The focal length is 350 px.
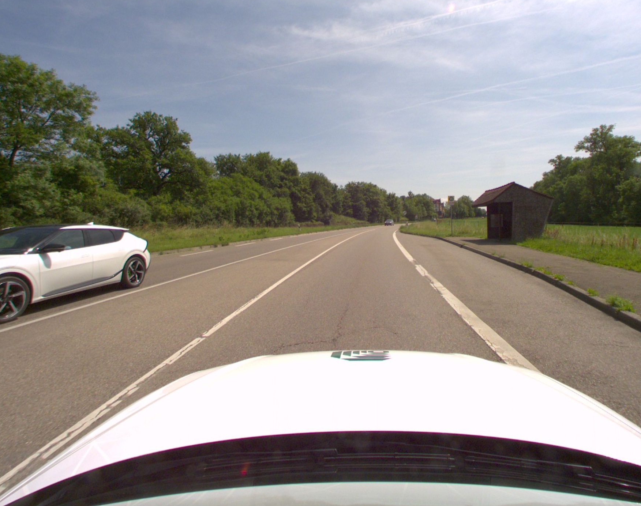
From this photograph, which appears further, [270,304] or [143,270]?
[143,270]

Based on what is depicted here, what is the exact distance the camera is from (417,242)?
22807 millimetres

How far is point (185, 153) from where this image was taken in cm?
3515

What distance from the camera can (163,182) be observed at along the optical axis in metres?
37.6

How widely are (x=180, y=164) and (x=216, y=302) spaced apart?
3517 centimetres

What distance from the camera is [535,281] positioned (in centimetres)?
789

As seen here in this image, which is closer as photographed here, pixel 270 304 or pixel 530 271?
pixel 270 304

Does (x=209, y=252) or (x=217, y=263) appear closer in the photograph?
(x=217, y=263)

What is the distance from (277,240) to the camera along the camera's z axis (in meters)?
29.4

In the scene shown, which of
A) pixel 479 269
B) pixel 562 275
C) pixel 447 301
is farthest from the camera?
pixel 479 269

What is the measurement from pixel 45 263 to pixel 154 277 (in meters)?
2.98

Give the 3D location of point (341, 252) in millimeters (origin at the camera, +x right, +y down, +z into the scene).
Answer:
(1083, -64, 17063)

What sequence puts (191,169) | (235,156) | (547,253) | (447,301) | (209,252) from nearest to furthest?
(447,301) → (547,253) → (209,252) → (191,169) → (235,156)

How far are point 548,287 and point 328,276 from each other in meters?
5.31

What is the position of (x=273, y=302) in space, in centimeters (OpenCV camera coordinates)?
(-86, 90, 698)

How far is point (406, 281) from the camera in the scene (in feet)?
28.5

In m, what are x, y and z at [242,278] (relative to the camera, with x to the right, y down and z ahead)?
(-2.06, 0.65, 9.99)

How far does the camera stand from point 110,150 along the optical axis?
36250 millimetres

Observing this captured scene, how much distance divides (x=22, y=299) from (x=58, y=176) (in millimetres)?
24030

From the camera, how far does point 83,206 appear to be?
85.7ft

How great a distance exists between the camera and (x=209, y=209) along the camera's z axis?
37.4m

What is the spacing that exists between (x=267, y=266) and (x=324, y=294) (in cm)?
537

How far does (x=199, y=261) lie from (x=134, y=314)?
863cm
